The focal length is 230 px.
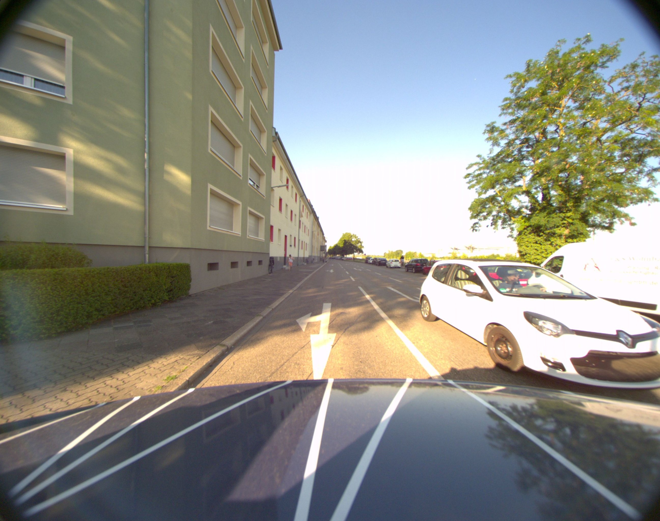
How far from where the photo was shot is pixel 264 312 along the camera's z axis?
671cm

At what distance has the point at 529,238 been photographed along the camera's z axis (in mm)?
17581

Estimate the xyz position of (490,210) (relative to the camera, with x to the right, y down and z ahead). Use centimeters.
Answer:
(1246, -412, 1815)

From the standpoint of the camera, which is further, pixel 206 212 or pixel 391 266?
pixel 391 266

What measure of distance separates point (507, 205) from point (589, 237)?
218 inches

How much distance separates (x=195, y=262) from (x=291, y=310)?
3.97m

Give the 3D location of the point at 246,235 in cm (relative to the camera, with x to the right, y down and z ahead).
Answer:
(-460, -152, 1264)

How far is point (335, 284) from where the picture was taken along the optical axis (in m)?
13.7

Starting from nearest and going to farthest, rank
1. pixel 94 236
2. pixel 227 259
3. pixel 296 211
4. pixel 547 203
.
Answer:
1. pixel 94 236
2. pixel 227 259
3. pixel 547 203
4. pixel 296 211

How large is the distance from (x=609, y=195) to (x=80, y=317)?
79.8 feet

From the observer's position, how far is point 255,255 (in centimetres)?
1423

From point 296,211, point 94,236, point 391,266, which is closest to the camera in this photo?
point 94,236

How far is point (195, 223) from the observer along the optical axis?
7964 mm

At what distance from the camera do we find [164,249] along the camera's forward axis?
7.27m

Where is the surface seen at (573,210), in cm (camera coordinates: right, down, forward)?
(1585, -342, 1515)

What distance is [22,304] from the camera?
135 inches

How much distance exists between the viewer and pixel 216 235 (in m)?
9.37

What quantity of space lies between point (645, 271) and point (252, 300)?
11.8 meters

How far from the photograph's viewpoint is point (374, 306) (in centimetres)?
755

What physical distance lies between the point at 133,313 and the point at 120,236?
2.75m

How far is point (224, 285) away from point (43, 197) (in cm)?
576

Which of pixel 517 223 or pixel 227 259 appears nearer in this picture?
pixel 227 259

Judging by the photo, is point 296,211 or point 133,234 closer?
point 133,234
